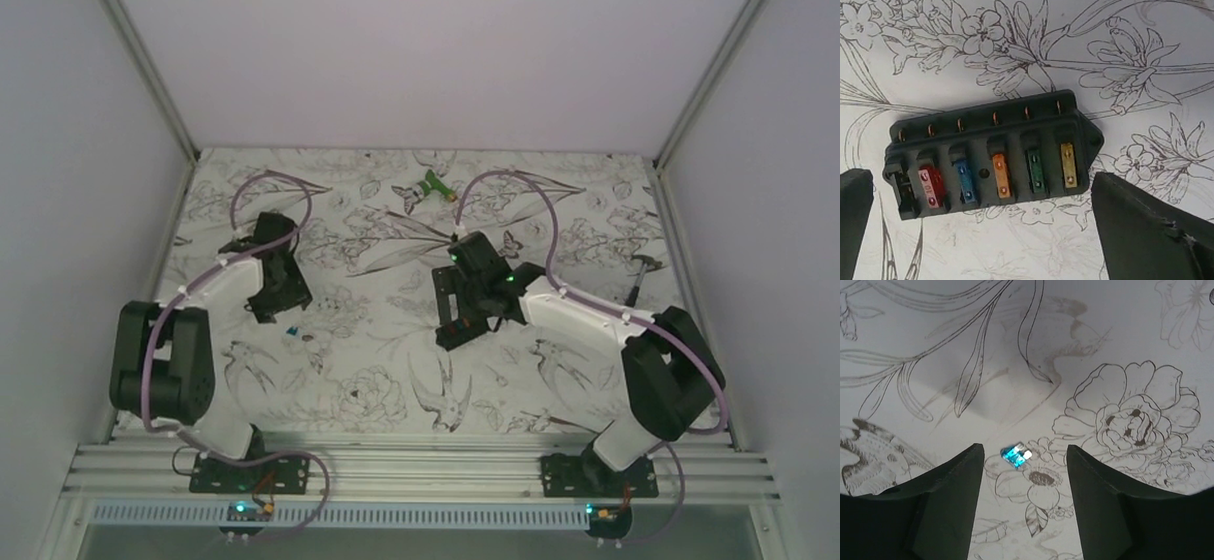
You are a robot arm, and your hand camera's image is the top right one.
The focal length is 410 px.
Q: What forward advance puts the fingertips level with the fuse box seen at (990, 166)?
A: 2.5 centimeters
